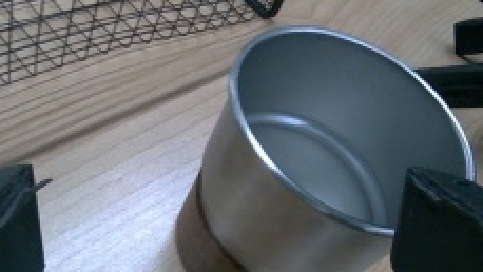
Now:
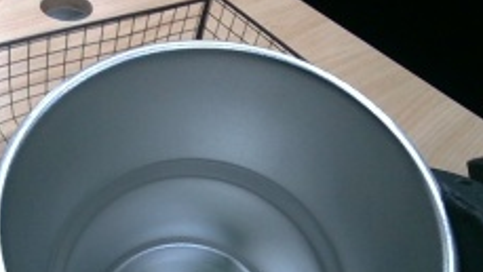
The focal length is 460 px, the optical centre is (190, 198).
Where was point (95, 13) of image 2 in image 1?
out of view
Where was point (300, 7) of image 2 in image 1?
out of view
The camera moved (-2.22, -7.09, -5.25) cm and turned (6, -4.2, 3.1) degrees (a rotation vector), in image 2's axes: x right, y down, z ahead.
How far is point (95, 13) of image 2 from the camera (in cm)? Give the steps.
Match in image 1: out of view, so can't triangulate
Depth ≈ 44.9 cm
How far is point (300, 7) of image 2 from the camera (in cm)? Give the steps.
Match in image 1: out of view, so can't triangulate
Depth ≈ 52.3 cm
